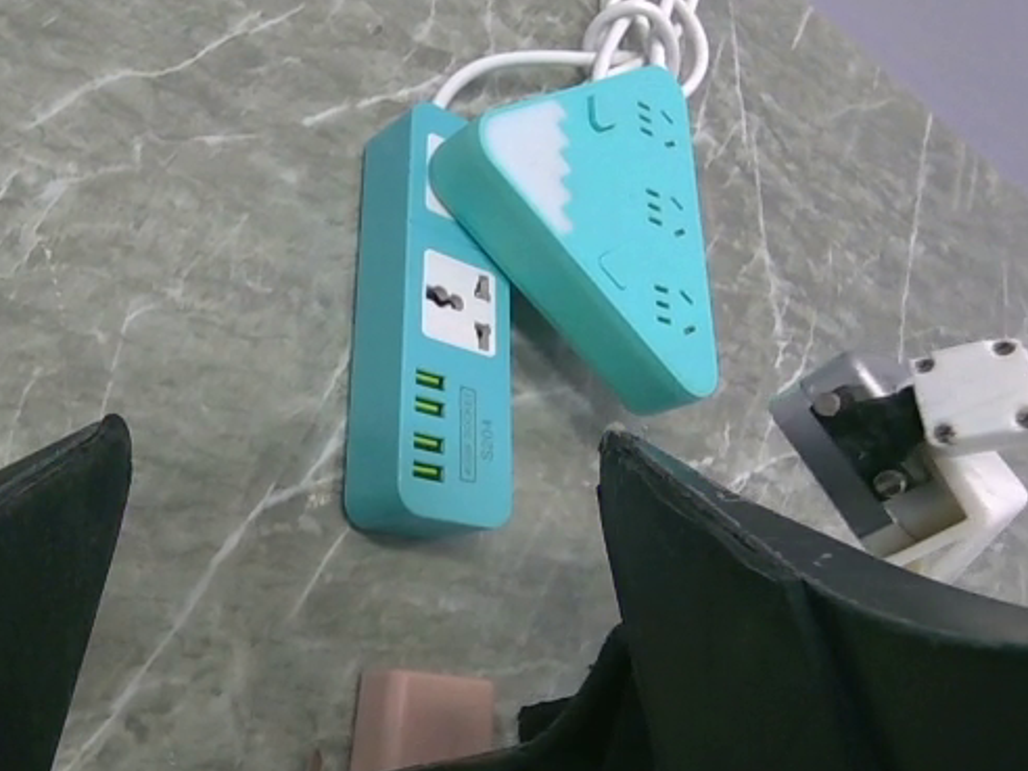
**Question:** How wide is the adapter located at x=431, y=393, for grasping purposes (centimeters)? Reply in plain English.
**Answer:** I'd put it at 5.7 cm.

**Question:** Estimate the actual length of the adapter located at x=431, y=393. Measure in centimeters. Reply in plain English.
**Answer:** Looks like 15.8 cm.

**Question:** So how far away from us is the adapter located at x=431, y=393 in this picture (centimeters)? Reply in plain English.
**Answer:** The adapter located at x=431, y=393 sits about 27.4 cm away.

